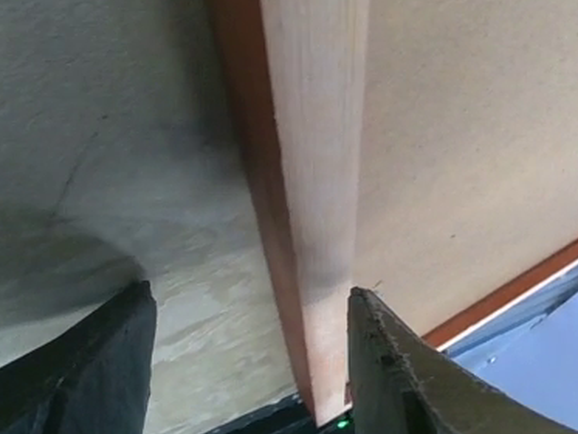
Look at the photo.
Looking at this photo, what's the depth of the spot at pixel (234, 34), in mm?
around 90 mm
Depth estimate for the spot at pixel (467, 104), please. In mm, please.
around 146 mm
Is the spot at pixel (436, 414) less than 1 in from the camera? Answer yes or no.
no
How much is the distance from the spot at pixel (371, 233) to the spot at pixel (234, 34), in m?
around 0.101 m
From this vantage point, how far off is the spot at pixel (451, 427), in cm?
around 7.5 cm
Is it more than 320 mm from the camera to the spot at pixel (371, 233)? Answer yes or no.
no
